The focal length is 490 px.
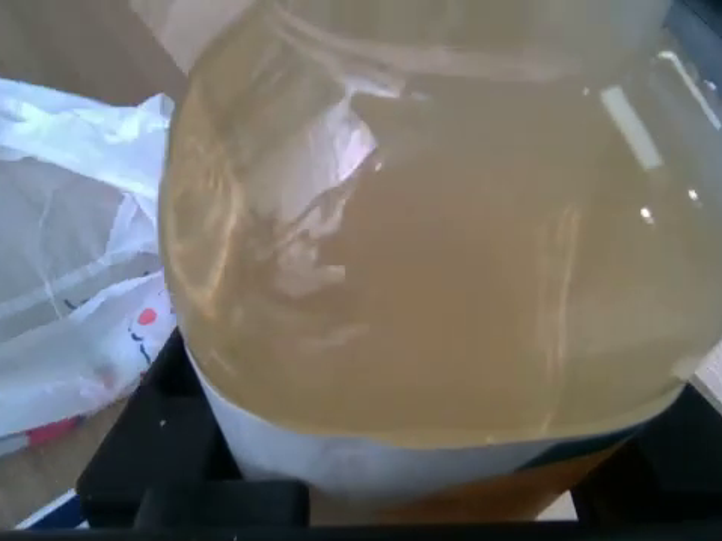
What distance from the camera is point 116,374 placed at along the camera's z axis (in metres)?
0.261

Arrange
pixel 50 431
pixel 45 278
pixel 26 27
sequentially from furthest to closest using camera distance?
pixel 26 27 > pixel 45 278 > pixel 50 431

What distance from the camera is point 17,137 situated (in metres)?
0.319

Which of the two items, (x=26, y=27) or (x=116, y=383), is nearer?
(x=116, y=383)

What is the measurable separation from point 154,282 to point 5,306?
86mm

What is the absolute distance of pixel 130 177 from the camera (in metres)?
0.325

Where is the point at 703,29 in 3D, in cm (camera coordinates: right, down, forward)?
(109.1, -77.0, 159.3)

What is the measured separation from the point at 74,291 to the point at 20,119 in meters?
0.121

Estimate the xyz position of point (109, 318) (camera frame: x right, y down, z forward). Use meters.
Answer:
(-0.147, 0.028, 0.283)

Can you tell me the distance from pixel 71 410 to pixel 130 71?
0.372m

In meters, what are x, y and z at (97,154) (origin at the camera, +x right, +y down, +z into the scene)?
(-0.174, -0.077, 0.319)

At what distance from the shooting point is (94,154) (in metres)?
0.320

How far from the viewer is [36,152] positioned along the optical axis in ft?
1.055

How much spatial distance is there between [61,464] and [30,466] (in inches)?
0.55

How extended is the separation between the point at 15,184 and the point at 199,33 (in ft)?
0.858

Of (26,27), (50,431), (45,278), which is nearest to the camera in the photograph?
(50,431)

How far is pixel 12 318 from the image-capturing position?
27.9 centimetres

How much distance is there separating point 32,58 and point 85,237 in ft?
0.668

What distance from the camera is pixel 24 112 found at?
1.041 feet

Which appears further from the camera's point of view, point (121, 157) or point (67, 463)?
point (121, 157)

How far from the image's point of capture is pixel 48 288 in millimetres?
306

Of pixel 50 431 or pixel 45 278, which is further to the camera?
pixel 45 278

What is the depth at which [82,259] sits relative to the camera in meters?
0.330
